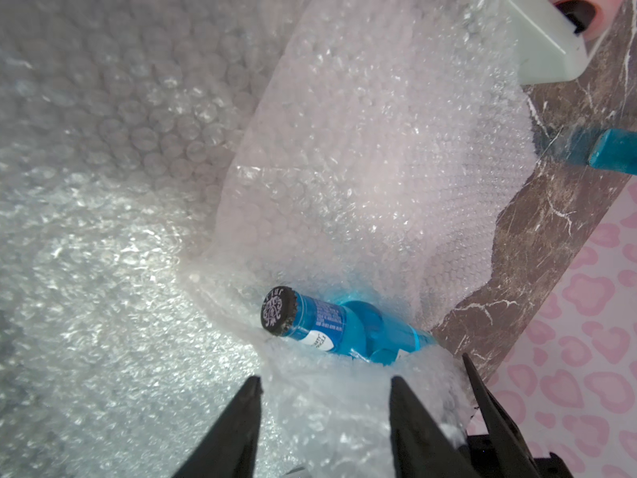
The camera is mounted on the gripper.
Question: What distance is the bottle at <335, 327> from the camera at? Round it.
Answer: Around 0.18m.

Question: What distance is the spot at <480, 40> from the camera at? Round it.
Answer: Around 0.20m.

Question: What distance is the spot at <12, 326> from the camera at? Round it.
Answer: Around 0.13m.

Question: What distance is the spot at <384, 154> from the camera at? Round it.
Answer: Around 0.18m.

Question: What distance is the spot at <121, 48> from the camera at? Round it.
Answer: Around 0.11m.

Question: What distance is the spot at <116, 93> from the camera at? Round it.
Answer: Around 0.11m.

